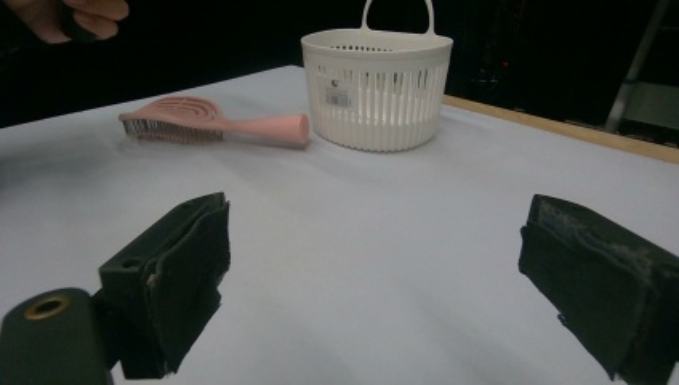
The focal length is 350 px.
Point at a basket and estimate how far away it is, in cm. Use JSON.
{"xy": [377, 76], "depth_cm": 31.5}
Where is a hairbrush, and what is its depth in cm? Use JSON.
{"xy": [212, 124], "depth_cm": 37.8}
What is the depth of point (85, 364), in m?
0.047
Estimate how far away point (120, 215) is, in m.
0.282
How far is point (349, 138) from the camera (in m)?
0.362
